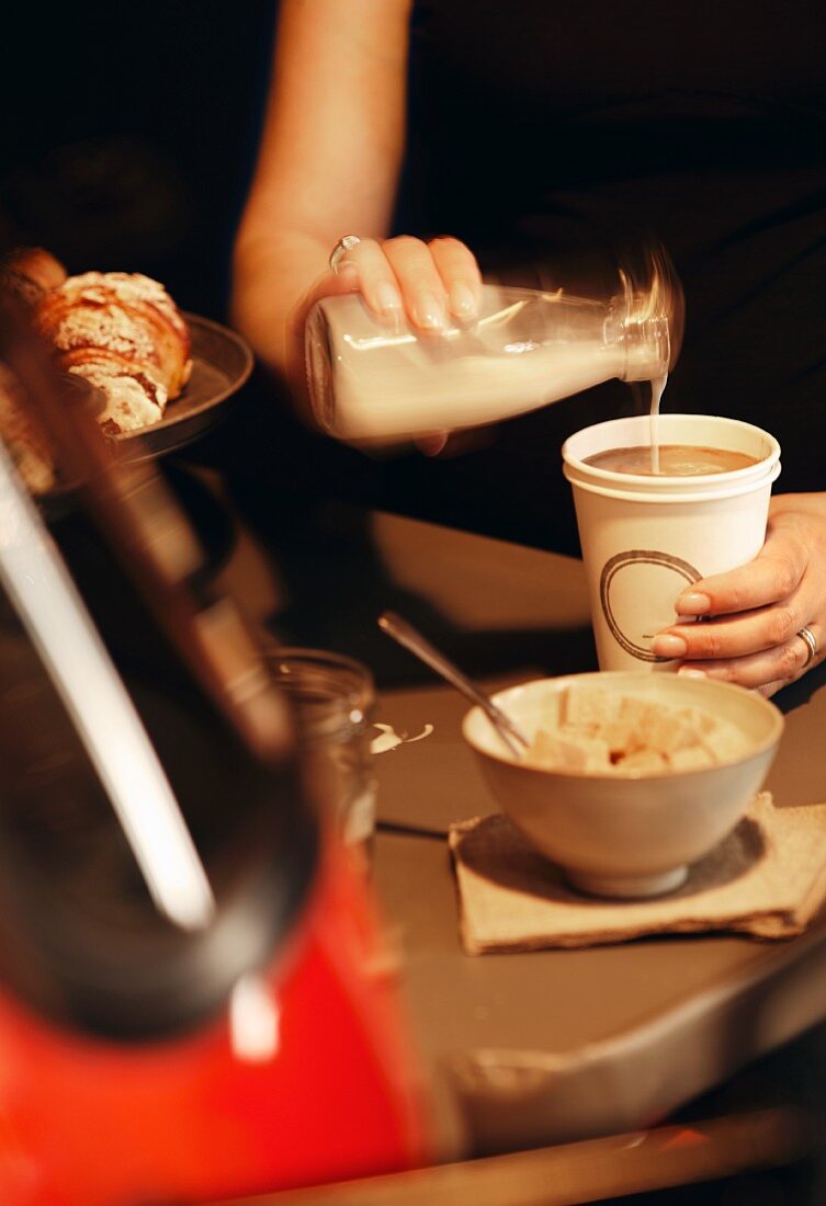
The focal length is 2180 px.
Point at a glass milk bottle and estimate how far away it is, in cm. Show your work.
Location: (486, 354)
Edge pixels: (308, 387), (681, 318)
Apparent span = sqrt((681 - 308)^2 + (387 - 318)^2) = 379 px
Actual span: about 15.8 cm
Distance from the camera = focal length * actual span / apparent span = 2180 * 15.8 / 379 = 90.9 cm
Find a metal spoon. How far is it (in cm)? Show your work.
Location: (452, 678)
Edge pixels: (383, 612), (527, 747)
Apparent span = sqrt((527 - 383)^2 + (747 - 612)^2) = 197 px
Actual span: about 7.3 cm
Distance from the camera = focal length * actual span / apparent span = 2180 * 7.3 / 197 = 80.8 cm
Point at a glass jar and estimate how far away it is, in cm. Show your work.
Location: (332, 732)
Edge pixels: (312, 650), (364, 848)
Apparent span = sqrt((364 - 312)^2 + (848 - 650)^2) = 205 px
Actual span: about 7.1 cm
Distance from the camera = focal length * actual span / apparent span = 2180 * 7.1 / 205 = 75.5 cm
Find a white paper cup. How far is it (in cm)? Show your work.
Location: (664, 526)
Edge pixels: (600, 668), (721, 418)
Apparent span = sqrt((721 - 600)^2 + (668 - 418)^2) = 278 px
Actual span: about 11.2 cm
Distance from the camera = focal length * actual span / apparent span = 2180 * 11.2 / 278 = 87.8 cm
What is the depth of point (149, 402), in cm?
114.9
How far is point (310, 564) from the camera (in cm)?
114.0
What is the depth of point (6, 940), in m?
0.488
